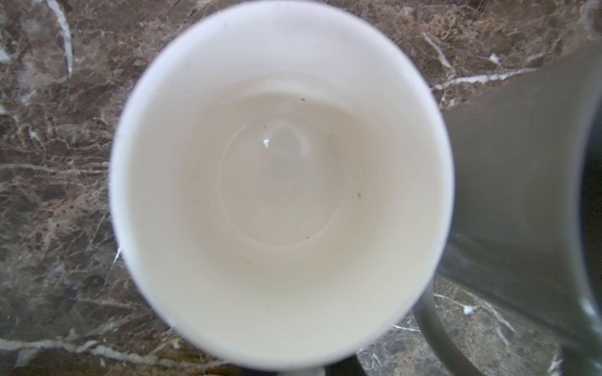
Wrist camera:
Where along the depth axis is point column 94, row 105, counting from the camera?
Relative to the camera, point column 94, row 105 sits at a depth of 13.0 centimetres.
Where along the depth axis is point column 125, row 17, counting from the camera?
Relative to the camera, point column 125, row 17 sits at a depth of 13.3 centimetres.
Where along the depth axis is point column 138, row 322, counting from the camera?
Relative to the camera, point column 138, row 322 sits at a depth of 13.3 centimetres.
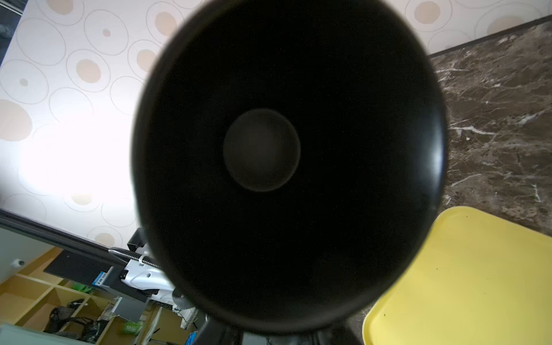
Where along the depth axis is point column 179, row 13, counting from the camera?
Relative to the camera, point column 179, row 13 sits at a depth of 56.2 centimetres.
Where along the depth axis is point column 481, row 282, counting from the camera?
Relative to the camera, point column 481, row 282 sits at a depth of 25.3 centimetres.
Where along the depth axis is point column 55, row 244, counting from the camera?
Relative to the camera, point column 55, row 244 sits at a depth of 59.0 centimetres.
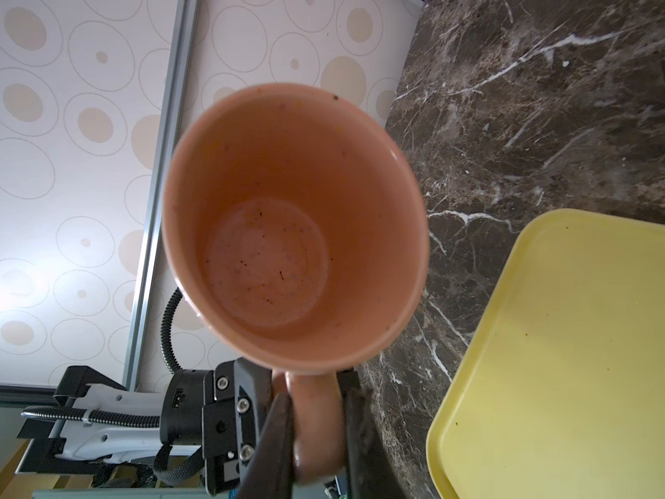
Where along the depth axis is point column 547, row 154, counting from the camera?
Relative to the camera, point column 547, row 154 sits at a depth of 26.2 centimetres.
Where along the depth axis is point column 515, row 455, counting from the camera?
Relative to the camera, point column 515, row 455 sits at a depth of 23.3 centimetres.
Where along the depth axis is point column 45, row 212, counting from the camera?
Relative to the camera, point column 45, row 212 sits at a depth of 52.6 centimetres.
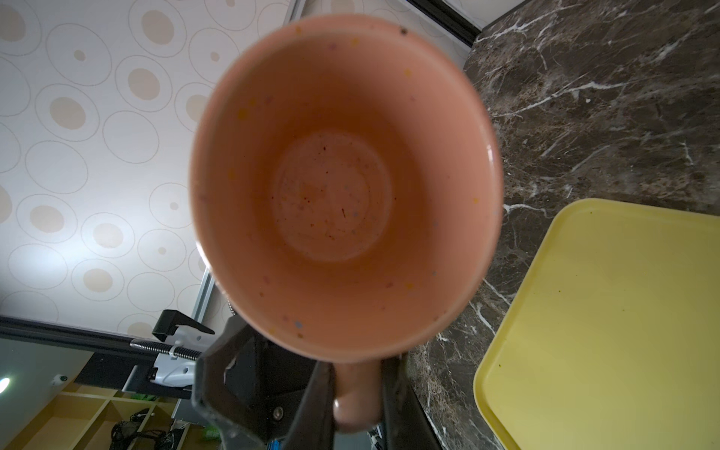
Where along the depth axis is point column 77, row 193, counting from the camera?
Relative to the camera, point column 77, row 193 sits at a depth of 55.5 centimetres.
Where along the depth axis is point column 221, row 268, counting from the camera?
Relative to the camera, point column 221, row 268 sits at a depth of 6.5 centimetres.
Where along the depth axis is point column 394, row 401, counting from the camera?
Relative to the camera, point column 394, row 401 sits at a depth of 6.8 centimetres.
